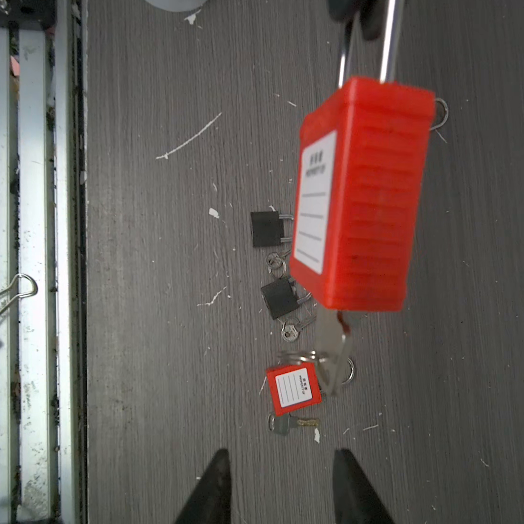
Q: Moving leftward in the image from the key at [279, 422], is the gripper heading away from or toward the lock at [364, 134]?
A: away from
Q: Turn the picture a quarter turn clockwise: would the key at [279, 422] be above or below the lock at [364, 134]?
A: above
Q: If a photographer sorted just the lock at [364, 134] and the key at [279, 422] into near and far layers, would the key at [279, 422] go in the foreground or the background?
A: the background
Q: If a horizontal line swept up the image from its bottom edge, which would it touch first, the key at [279, 422] or the lock at [364, 134]?
A: the key
